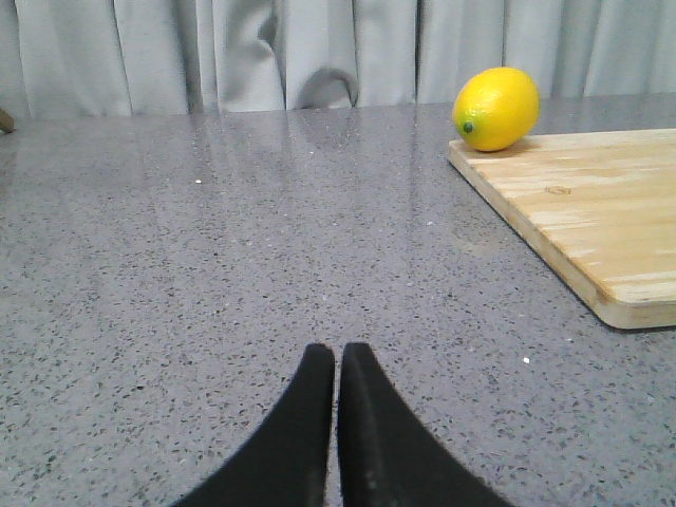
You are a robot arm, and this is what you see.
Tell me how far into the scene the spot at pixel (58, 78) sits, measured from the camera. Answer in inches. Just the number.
26.0

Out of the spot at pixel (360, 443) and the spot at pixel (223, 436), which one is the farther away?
spot at pixel (223, 436)

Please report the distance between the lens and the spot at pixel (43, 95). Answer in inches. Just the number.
26.3

